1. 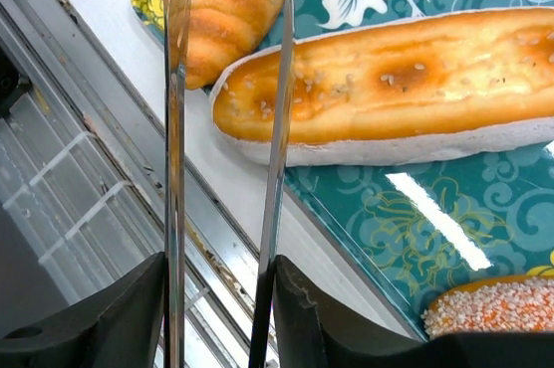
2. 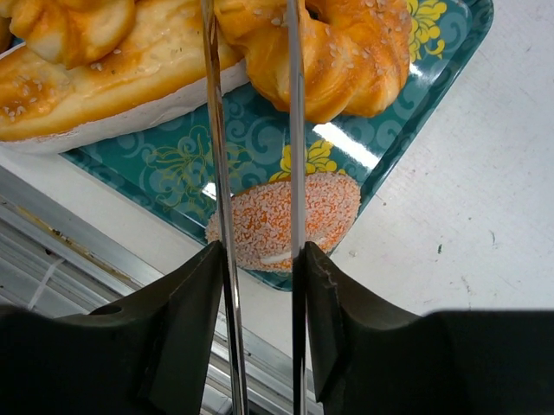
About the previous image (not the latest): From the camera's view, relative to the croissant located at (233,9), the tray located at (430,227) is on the right.
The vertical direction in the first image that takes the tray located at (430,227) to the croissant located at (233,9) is up.
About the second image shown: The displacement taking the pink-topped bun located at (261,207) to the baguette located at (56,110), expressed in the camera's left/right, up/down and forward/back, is 12.6 centimeters to the left, 6.0 centimeters up and 1.2 centimeters back.
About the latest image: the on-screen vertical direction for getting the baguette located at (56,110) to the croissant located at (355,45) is up
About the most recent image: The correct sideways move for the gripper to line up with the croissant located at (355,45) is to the right.
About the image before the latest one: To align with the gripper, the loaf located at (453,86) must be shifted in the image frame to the left.
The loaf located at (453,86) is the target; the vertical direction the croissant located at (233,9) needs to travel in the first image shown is down.
